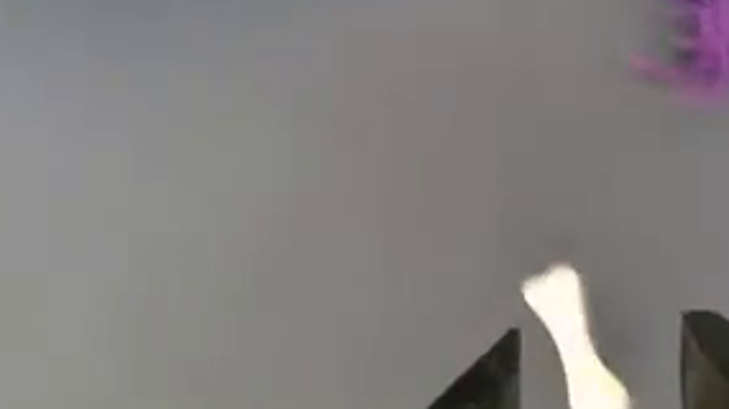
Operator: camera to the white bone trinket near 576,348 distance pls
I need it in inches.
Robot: Roughly 5.0 in
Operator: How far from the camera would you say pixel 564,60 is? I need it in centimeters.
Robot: Roughly 12.8 cm
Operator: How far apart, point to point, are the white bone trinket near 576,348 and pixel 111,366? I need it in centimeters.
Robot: Roughly 7.7 cm
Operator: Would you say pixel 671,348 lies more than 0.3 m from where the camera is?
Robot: No
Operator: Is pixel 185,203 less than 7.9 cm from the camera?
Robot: No
